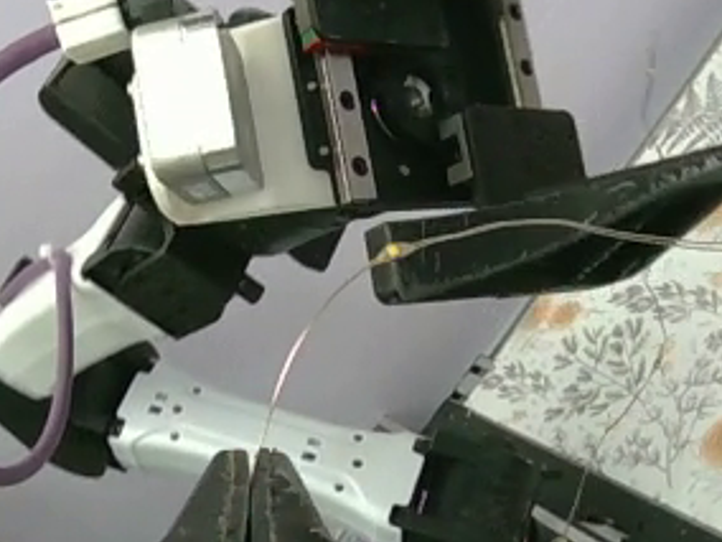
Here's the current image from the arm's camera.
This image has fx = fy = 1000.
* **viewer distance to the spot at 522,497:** 0.589 m
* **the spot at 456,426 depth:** 0.864 m
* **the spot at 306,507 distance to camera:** 0.113 m
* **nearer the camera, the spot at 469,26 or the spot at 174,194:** the spot at 174,194
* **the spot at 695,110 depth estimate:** 0.901 m
